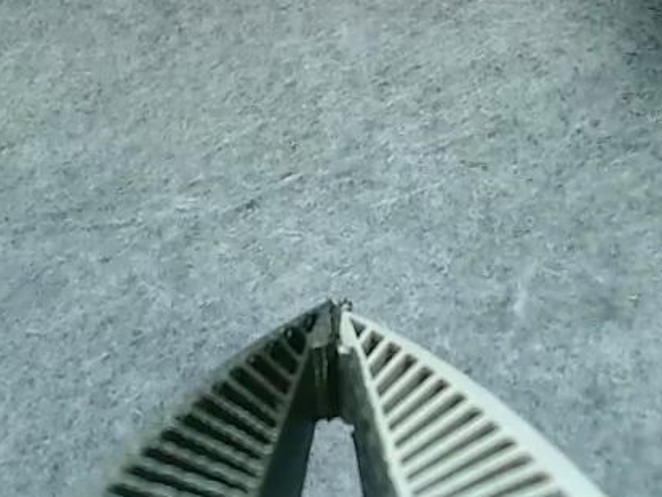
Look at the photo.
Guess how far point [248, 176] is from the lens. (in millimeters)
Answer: 235
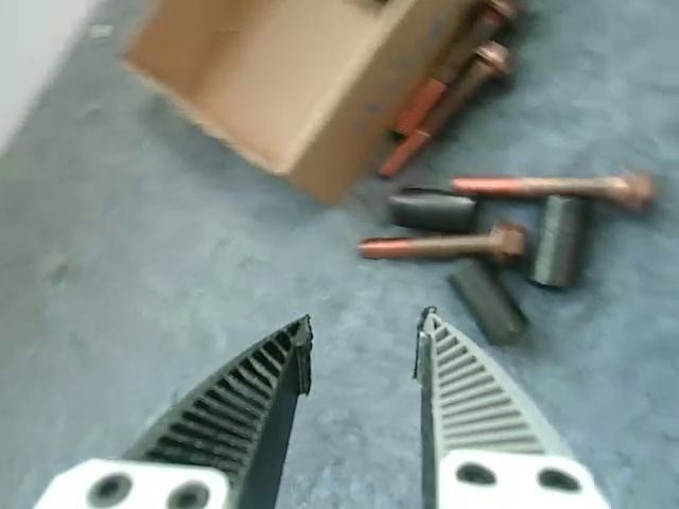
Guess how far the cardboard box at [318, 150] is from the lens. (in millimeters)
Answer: 207
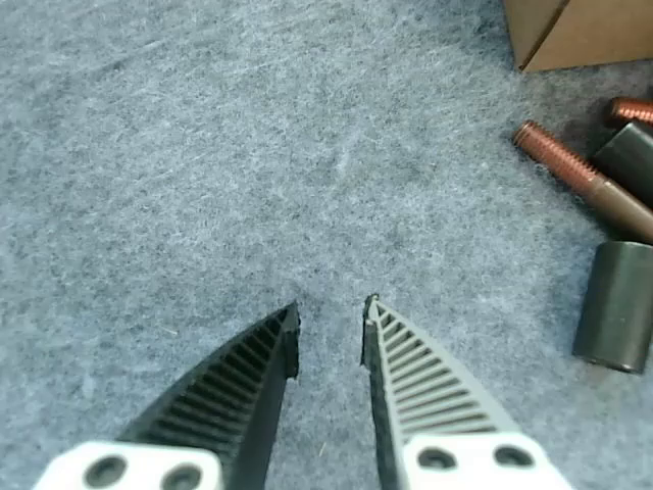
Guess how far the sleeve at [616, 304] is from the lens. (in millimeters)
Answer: 126
